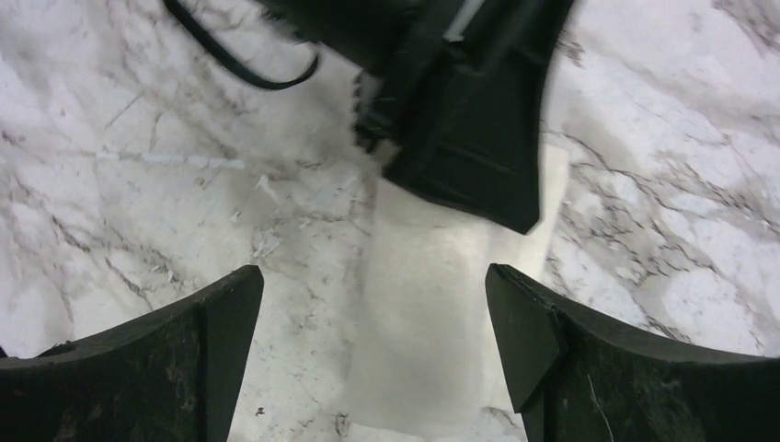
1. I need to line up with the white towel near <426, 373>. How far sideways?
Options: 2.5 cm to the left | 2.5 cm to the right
2.5 cm to the right
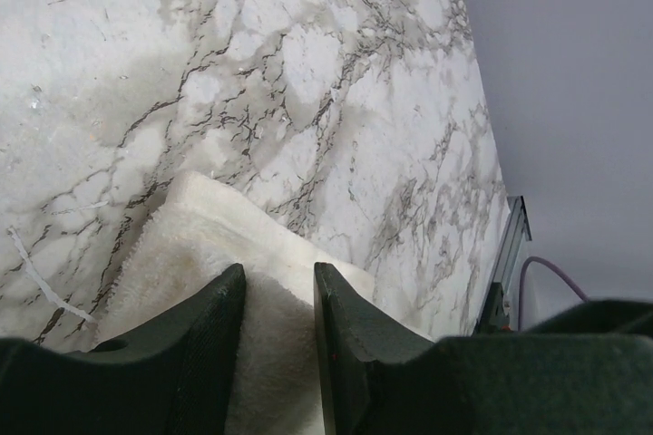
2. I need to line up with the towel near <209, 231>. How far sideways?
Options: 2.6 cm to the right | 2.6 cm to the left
2.6 cm to the left
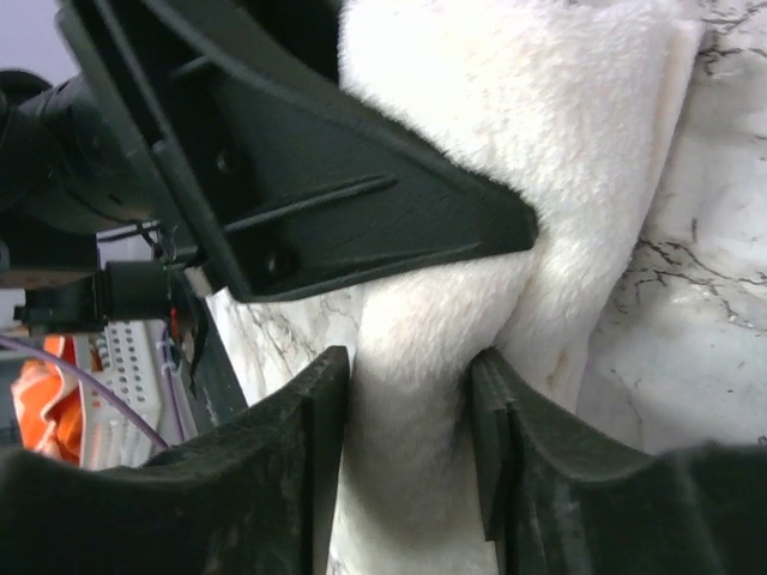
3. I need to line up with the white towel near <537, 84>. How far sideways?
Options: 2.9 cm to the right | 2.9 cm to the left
2.9 cm to the right
